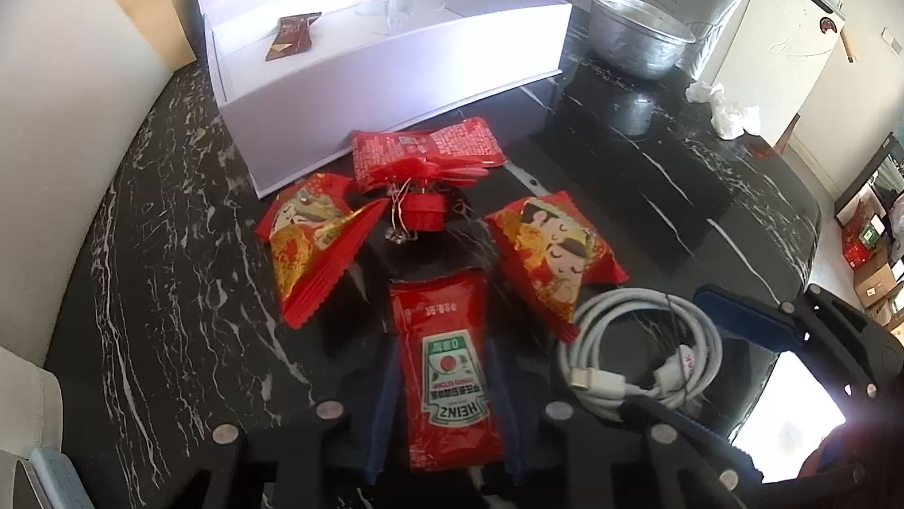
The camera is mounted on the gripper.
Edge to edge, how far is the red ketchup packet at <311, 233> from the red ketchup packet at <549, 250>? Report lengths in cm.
3.5
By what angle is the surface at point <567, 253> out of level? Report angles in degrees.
11
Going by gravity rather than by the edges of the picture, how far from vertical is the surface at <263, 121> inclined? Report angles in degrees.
0
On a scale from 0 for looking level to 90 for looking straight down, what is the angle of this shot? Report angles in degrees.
60
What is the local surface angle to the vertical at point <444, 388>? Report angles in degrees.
79
